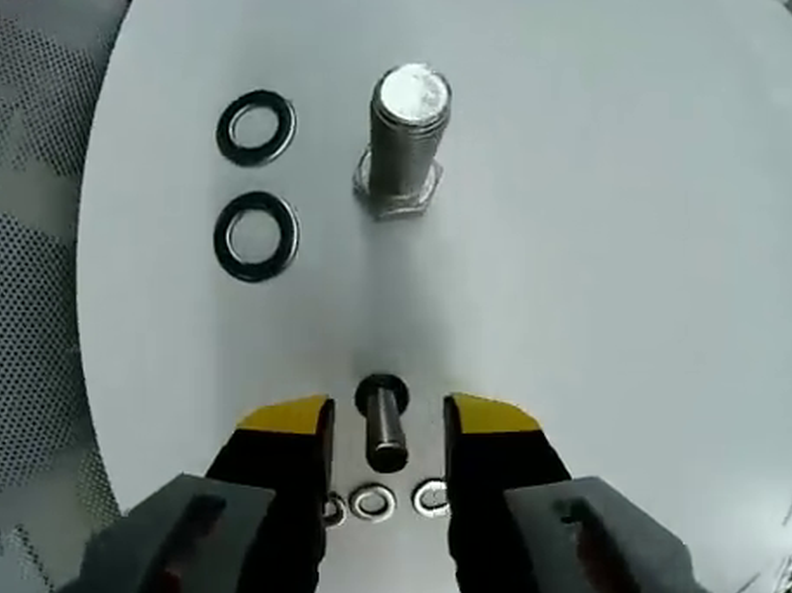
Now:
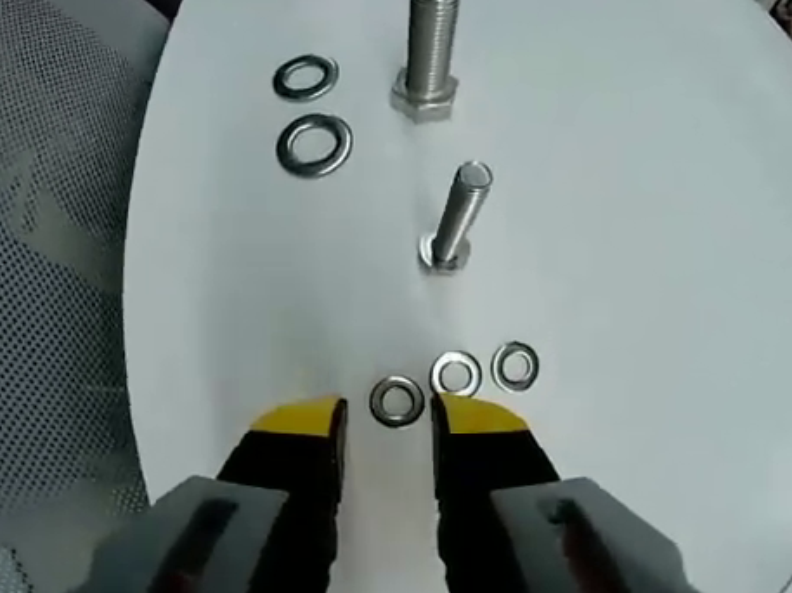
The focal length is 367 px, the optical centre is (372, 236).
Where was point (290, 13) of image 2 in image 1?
[260, 5]
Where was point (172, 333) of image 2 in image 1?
[130, 407]
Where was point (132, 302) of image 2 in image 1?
[92, 368]
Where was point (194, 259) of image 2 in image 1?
[142, 341]
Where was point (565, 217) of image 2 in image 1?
[534, 350]
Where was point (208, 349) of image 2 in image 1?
[162, 429]
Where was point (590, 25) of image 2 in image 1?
[637, 61]
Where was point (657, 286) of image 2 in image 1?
[611, 423]
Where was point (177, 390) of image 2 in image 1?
[140, 455]
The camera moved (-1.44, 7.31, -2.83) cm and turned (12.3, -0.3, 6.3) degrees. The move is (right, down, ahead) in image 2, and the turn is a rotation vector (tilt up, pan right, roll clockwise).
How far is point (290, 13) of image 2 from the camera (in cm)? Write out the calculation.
In image 1: (260, 5)
Lens distortion: too large to triangulate
Depth ~ 21.2 cm
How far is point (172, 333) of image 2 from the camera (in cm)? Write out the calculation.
In image 1: (130, 407)
Lens distortion: too large to triangulate
Depth ~ 13.4 cm
